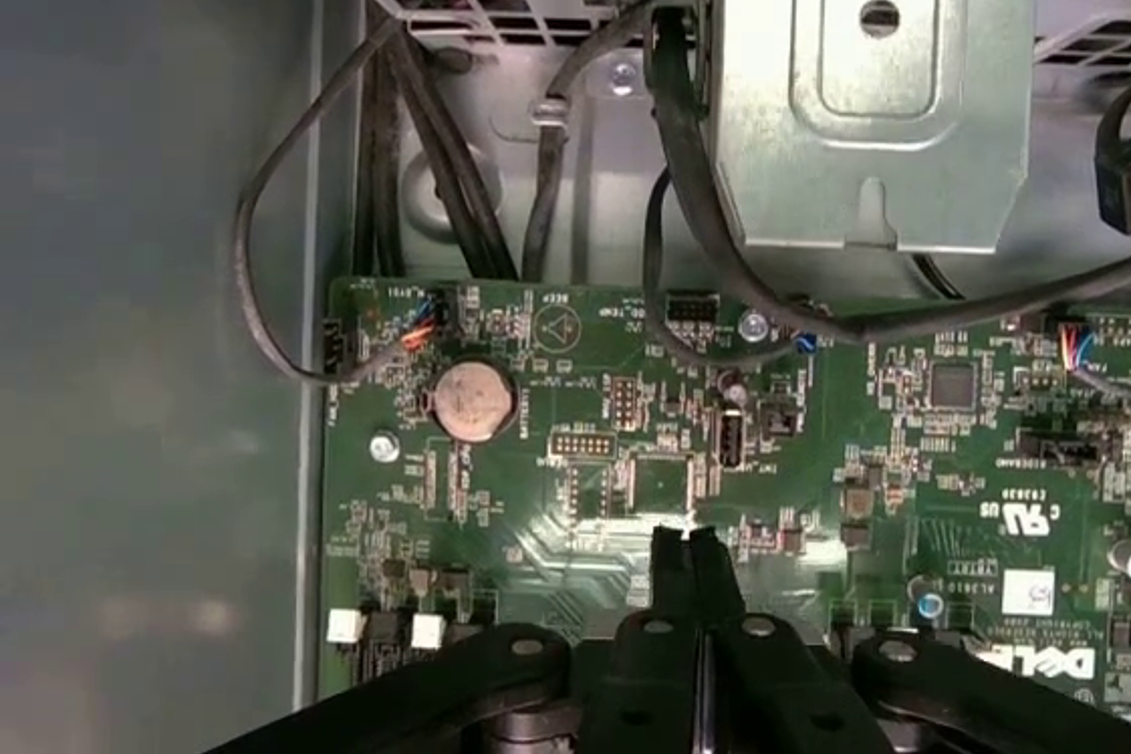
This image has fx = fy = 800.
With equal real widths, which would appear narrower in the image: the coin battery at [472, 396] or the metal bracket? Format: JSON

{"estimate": "the coin battery"}

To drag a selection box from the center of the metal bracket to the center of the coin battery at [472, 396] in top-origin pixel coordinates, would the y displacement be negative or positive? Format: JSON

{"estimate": "positive"}

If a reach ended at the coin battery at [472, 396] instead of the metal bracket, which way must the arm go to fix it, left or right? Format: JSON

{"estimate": "right"}

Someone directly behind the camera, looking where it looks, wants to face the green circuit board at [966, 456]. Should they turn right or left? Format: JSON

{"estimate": "right"}

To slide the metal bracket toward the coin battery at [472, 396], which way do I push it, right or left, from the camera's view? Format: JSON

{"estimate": "left"}

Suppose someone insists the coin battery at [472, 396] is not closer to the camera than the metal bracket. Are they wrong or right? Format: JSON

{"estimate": "right"}

